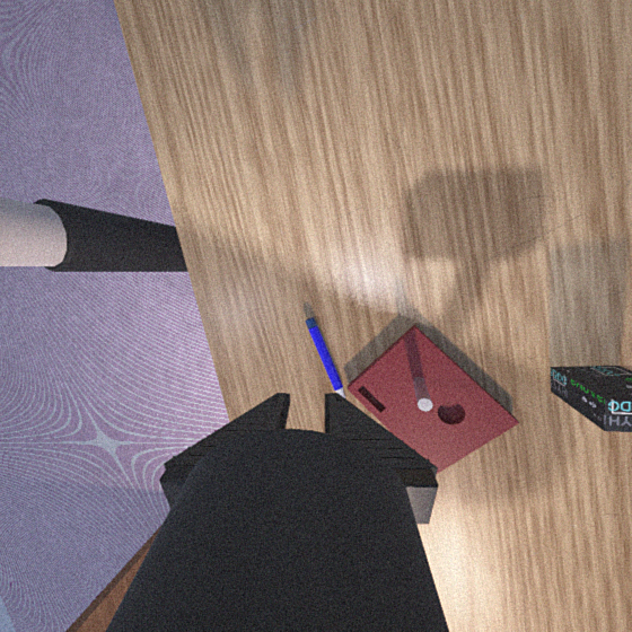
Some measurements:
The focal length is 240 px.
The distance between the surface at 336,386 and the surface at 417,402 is 7.3cm.
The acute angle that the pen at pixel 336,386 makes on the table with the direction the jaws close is 67 degrees.
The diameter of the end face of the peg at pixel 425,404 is 1.0cm.
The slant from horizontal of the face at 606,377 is 90 degrees.
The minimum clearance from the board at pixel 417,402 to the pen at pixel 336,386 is 0.5cm.
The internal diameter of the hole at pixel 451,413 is 2.2cm.
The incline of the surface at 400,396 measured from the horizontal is 0 degrees.
